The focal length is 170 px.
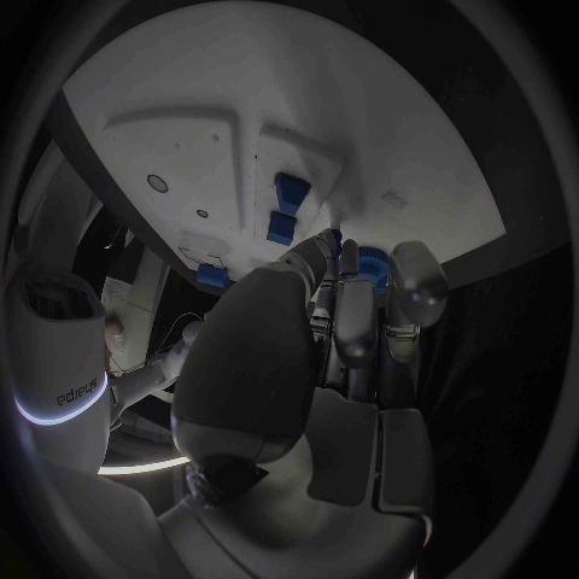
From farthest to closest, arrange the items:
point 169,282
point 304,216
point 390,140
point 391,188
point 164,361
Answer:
point 169,282 > point 164,361 > point 304,216 > point 391,188 > point 390,140

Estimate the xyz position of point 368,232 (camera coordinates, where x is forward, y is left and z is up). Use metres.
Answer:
(0.134, -0.069, 0.042)

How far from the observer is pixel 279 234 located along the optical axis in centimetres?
12.2

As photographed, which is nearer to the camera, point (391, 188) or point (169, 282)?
point (391, 188)

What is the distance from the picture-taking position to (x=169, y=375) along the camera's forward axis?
430mm

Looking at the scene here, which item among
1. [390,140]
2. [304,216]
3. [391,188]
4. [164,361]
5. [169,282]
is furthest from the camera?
[169,282]

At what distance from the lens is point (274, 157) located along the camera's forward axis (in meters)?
0.081

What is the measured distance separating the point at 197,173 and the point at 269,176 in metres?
0.053

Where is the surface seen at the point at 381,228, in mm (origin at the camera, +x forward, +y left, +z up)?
(125, -77, 43)

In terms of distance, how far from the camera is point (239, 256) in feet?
0.769

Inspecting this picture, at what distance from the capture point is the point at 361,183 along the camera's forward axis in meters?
0.093

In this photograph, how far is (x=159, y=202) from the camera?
0.123 metres

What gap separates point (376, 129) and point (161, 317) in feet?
5.749

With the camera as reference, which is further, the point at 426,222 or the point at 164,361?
the point at 164,361

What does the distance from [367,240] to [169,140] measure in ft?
0.558

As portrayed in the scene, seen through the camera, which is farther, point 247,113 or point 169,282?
point 169,282

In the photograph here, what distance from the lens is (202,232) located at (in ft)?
0.608

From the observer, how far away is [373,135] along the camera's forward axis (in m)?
0.063

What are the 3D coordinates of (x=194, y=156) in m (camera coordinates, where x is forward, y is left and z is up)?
(0.080, 0.062, 0.069)

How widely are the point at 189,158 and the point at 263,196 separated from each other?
0.183 ft

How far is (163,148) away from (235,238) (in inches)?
4.73

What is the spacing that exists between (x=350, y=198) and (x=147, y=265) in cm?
177.2

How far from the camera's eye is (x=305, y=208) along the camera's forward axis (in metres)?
0.114
